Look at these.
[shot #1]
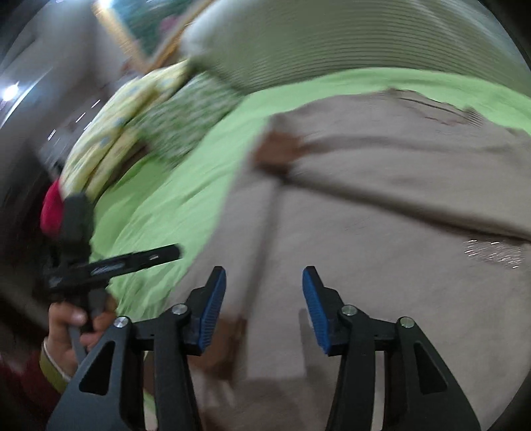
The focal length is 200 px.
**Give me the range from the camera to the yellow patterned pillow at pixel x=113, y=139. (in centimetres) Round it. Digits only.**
46

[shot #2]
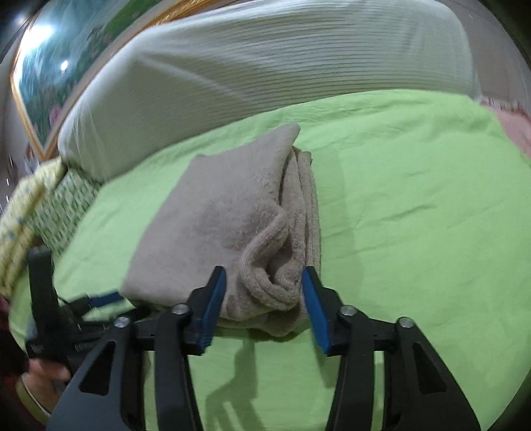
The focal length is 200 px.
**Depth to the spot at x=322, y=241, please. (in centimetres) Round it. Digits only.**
19

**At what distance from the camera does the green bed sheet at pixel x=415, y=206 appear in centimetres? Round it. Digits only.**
16

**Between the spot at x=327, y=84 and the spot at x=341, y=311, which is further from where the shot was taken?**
spot at x=327, y=84

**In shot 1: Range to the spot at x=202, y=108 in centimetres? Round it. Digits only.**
56

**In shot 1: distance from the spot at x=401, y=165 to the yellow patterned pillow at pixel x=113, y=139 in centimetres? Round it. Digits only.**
69

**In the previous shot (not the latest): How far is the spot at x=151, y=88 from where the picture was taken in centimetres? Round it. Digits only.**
50

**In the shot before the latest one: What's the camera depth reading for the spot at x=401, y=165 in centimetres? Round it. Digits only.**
18

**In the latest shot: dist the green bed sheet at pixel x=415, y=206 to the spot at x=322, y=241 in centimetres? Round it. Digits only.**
11

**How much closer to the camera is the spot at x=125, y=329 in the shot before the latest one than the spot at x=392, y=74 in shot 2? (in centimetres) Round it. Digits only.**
23

